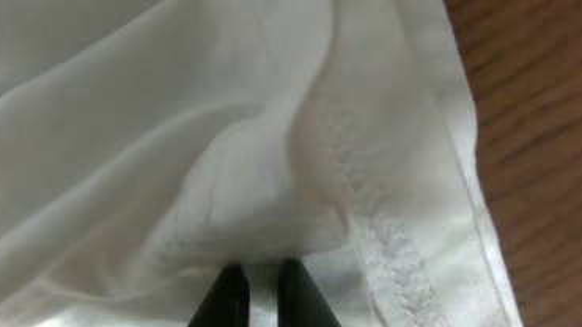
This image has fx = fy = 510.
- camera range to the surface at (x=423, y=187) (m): 0.094
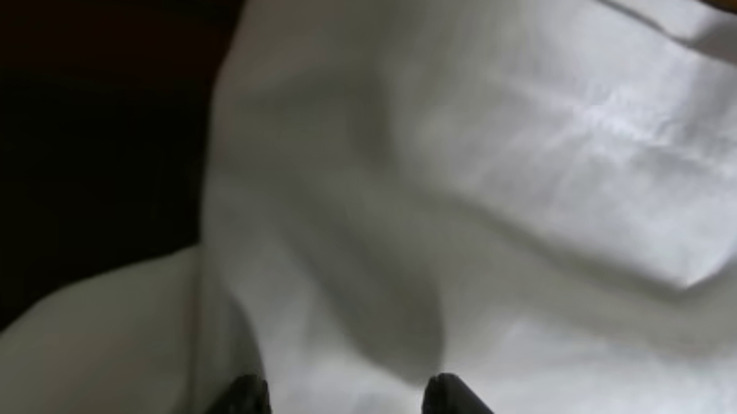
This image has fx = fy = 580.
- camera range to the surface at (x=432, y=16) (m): 0.093
